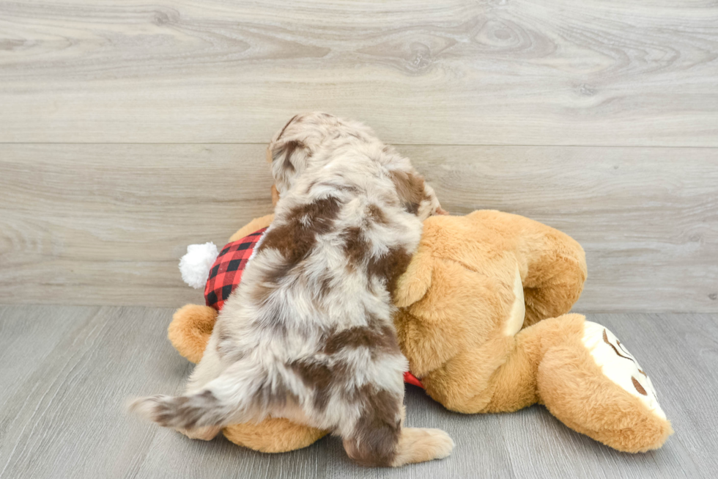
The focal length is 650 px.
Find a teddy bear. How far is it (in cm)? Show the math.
Location: (472, 331)
Opposite edges: (183, 276), (645, 372)
Size in the image = √((645 - 183)² + (372 - 276)²) = 472 px
Real size ≈ 38.4 cm
Depth = focal length × real size / size in the image = 650 × 38.4 / 472 = 52.9 cm
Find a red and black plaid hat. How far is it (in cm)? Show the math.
Location: (229, 269)
Opposite edges: (207, 305), (262, 228)
Size in the image = √((262 - 207)² + (305 - 228)²) = 95 px
Real size ≈ 8.7 cm
Depth = focal length × real size / size in the image = 650 × 8.7 / 95 = 59.5 cm
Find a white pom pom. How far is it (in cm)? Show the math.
Location: (198, 264)
Opposite edges: (188, 284), (207, 243)
Size in the image = √((207 - 188)² + (284 - 243)²) = 45 px
Real size ≈ 4.5 cm
Depth = focal length × real size / size in the image = 650 × 4.5 / 45 = 65.0 cm
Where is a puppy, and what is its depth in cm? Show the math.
Location: (319, 304)
Opposite edges: (292, 418), (360, 125)
Size in the image = √((360 - 292)² + (418 - 125)²) = 301 px
Real size ≈ 22.1 cm
Depth = focal length × real size / size in the image = 650 × 22.1 / 301 = 47.7 cm
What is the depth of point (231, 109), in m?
0.643
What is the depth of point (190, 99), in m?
0.641
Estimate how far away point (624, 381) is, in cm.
51.1
